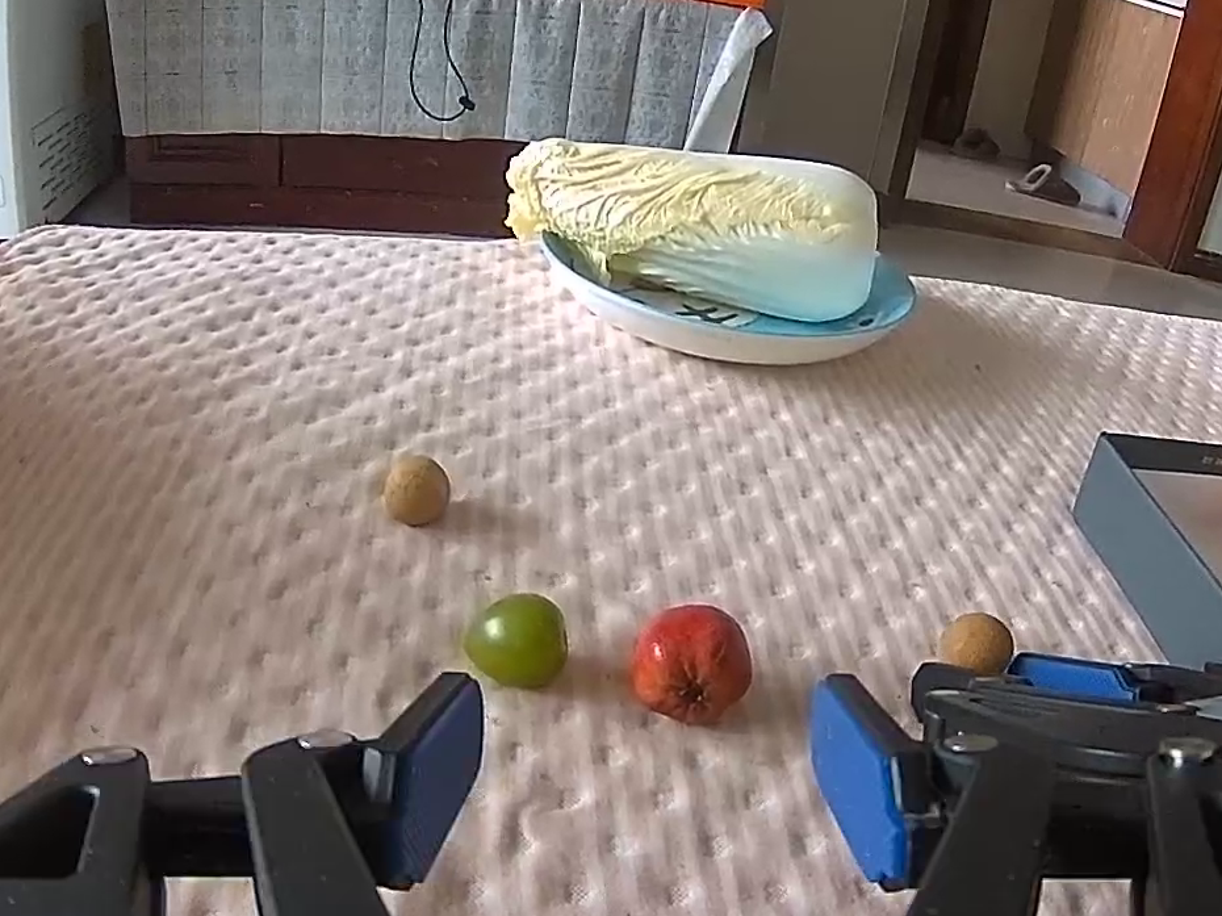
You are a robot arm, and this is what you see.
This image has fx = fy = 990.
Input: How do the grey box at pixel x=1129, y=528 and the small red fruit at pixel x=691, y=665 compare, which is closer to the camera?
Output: small red fruit
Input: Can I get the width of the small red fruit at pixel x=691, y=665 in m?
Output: 0.033
